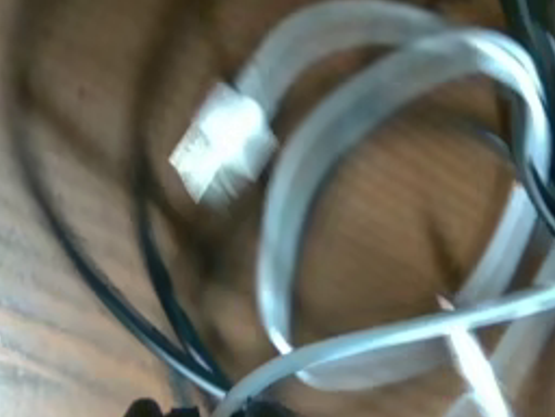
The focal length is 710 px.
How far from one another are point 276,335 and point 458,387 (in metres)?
0.07

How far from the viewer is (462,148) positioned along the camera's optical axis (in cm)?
21.9

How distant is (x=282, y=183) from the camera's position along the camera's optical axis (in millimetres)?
200

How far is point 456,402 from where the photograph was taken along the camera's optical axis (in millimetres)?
247

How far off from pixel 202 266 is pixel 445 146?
3.20 inches

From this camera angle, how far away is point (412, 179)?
0.708 ft

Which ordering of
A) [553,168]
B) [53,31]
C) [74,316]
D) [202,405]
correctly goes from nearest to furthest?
[53,31], [74,316], [202,405], [553,168]

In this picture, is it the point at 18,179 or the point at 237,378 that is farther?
the point at 237,378

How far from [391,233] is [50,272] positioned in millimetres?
101

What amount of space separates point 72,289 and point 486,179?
130mm

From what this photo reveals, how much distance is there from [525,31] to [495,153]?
0.04m

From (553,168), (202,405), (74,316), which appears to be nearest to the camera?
(74,316)

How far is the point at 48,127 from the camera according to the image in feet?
0.56

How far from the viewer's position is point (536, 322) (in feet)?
0.82

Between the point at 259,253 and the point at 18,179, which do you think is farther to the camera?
the point at 259,253

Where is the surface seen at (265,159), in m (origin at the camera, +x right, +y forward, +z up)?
(-0.004, 0.196, 0.014)

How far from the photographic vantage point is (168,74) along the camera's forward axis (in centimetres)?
17.9

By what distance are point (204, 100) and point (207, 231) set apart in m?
0.04

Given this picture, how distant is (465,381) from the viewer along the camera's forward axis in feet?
0.81

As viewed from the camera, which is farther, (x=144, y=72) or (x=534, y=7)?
(x=534, y=7)

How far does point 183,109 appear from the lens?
0.18 m

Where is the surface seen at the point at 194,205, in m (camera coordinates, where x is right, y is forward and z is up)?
(-0.023, 0.192, 0.001)

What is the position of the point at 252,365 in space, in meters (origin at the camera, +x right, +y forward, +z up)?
(-0.008, 0.212, -0.047)
